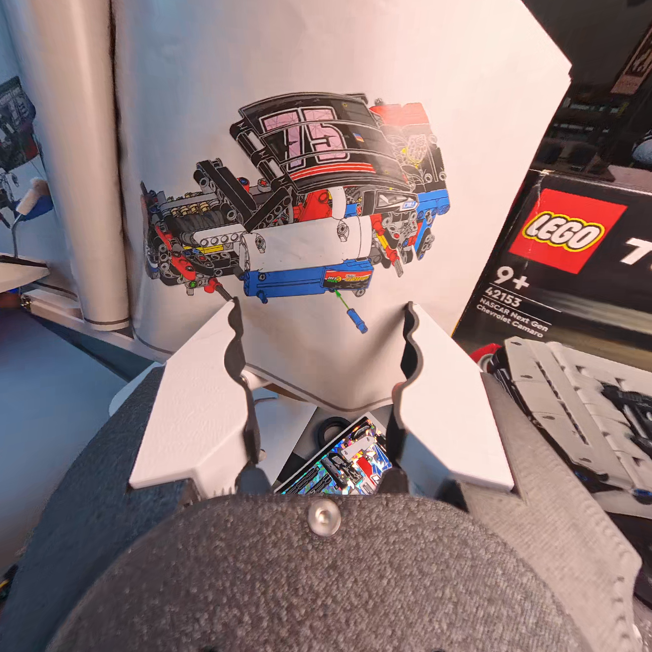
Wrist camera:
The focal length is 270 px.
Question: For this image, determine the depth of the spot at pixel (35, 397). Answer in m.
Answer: Around 0.332 meters.

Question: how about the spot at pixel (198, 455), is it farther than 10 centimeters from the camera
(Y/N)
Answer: N

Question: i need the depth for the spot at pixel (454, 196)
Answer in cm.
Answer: It's 12.7 centimeters away.

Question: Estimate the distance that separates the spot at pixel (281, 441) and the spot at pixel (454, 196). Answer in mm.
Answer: My estimate is 280 millimeters.

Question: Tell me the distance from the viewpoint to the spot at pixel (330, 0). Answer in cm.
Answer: That's 10.3 centimeters.

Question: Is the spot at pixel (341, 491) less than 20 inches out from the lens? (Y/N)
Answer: Y

